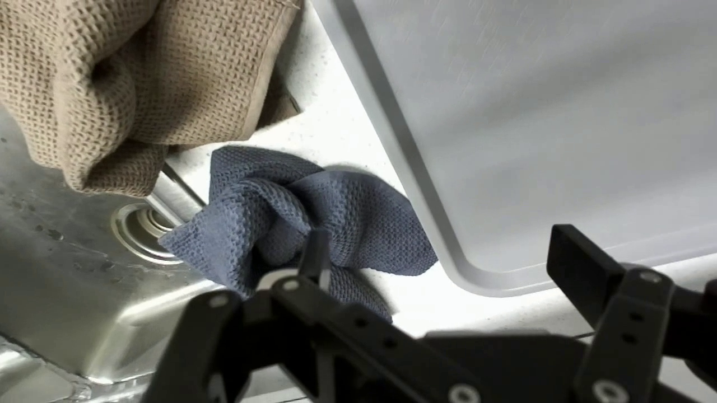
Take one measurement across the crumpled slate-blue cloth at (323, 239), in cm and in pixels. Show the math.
Real size ≈ 20.5 cm
Opposite edges: (202, 209), (432, 266)
Size in the image = √((432 - 202)² + (266 - 209)²) = 237 px
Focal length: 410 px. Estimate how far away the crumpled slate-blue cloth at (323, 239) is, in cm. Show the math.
Depth = focal length × real size / size in the image = 410 × 20.5 / 237 = 35.5 cm
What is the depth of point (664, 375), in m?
0.423
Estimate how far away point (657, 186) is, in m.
0.308
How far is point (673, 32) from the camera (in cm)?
24.1
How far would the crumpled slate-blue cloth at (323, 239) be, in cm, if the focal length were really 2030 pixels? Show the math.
Depth = focal length × real size / size in the image = 2030 × 20.5 / 237 = 175.6 cm
